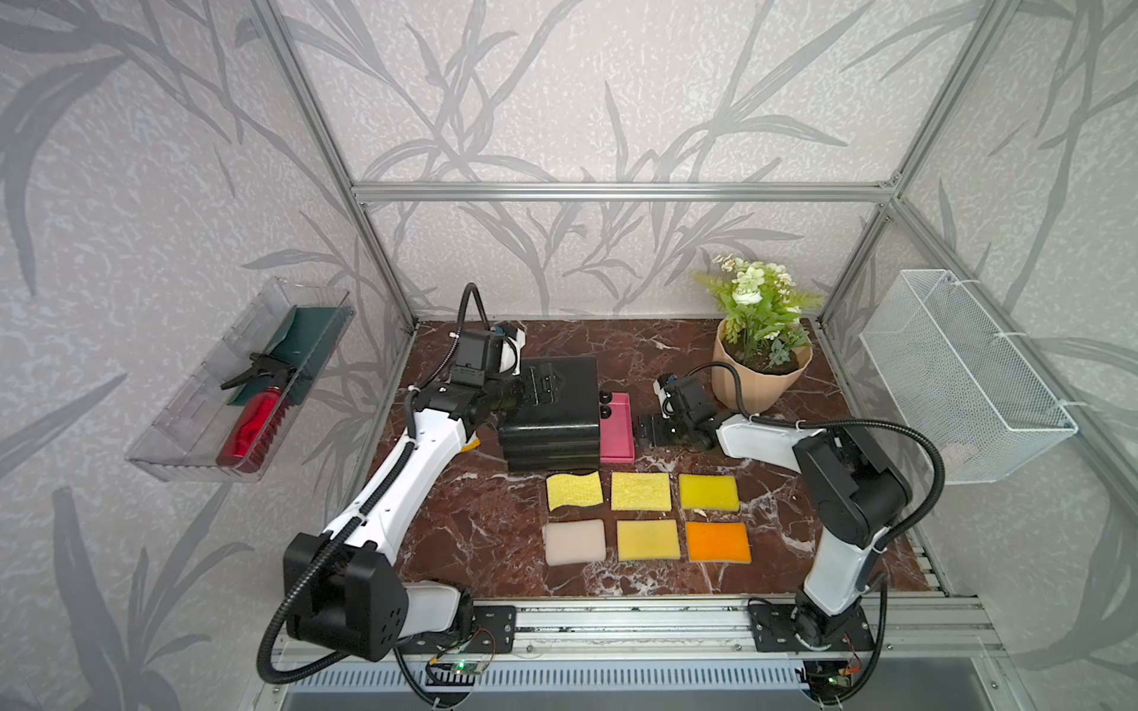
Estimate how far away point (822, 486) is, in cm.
50.7
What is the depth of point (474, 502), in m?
0.901
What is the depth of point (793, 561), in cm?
83.1
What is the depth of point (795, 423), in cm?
57.0
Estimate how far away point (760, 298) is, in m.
0.852
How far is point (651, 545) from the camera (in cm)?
82.8
